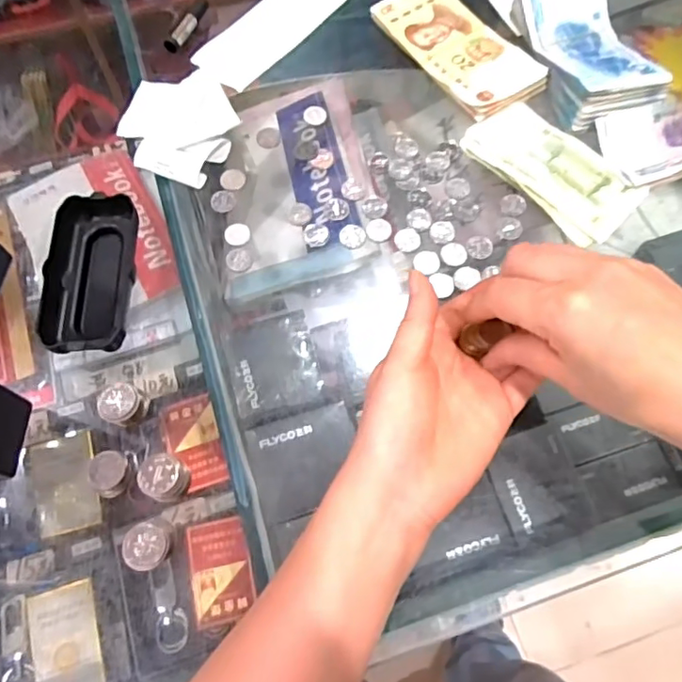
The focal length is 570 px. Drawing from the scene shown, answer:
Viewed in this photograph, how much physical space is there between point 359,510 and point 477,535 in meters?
0.157

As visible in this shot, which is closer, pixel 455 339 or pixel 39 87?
pixel 455 339

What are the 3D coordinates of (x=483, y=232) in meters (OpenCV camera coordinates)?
(0.102, -0.077, 0.407)

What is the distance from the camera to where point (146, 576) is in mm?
511

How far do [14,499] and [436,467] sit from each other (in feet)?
1.503

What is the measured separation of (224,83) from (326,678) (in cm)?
41.9

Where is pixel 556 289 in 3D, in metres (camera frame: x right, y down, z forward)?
(0.095, -0.023, 0.250)

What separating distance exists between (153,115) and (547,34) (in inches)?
12.73

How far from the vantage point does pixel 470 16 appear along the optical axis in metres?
0.482

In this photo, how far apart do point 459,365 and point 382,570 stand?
11.6 centimetres

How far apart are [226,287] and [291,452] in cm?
20.3

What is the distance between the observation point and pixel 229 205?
420 millimetres

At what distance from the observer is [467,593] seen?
324mm

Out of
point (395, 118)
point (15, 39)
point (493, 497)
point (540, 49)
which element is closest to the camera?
point (493, 497)

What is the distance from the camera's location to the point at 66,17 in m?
1.286

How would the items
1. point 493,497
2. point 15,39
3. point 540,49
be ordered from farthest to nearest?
point 15,39, point 540,49, point 493,497

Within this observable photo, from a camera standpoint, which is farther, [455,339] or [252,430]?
[252,430]

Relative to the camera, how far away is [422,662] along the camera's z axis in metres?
1.171

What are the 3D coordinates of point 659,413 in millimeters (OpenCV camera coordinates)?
(134, 30, 236)

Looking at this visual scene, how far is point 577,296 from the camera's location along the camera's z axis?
24.0cm

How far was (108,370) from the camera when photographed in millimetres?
556

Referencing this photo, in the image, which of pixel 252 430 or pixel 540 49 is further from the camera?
pixel 540 49

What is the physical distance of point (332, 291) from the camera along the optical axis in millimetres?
569
